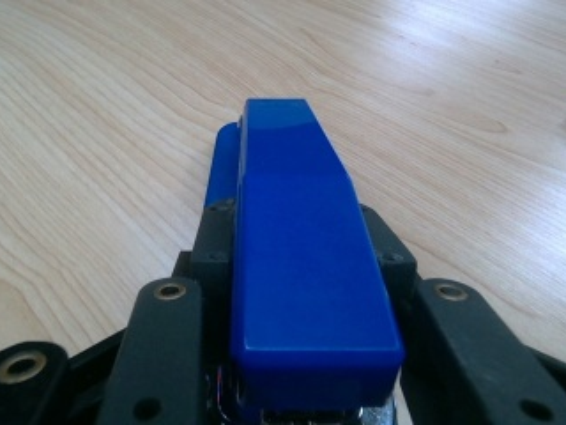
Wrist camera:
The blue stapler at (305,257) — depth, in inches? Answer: That's 3.0 in.
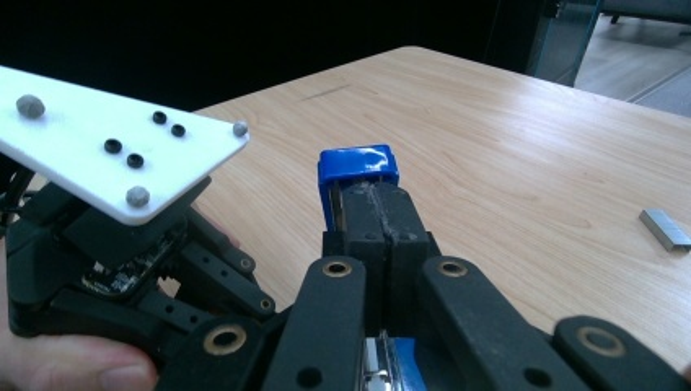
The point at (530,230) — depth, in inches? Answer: That's 10.3 in.
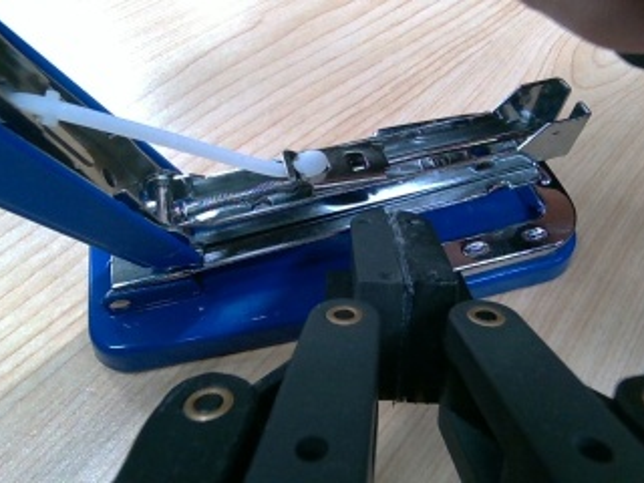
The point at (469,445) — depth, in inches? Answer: That's 2.6 in.
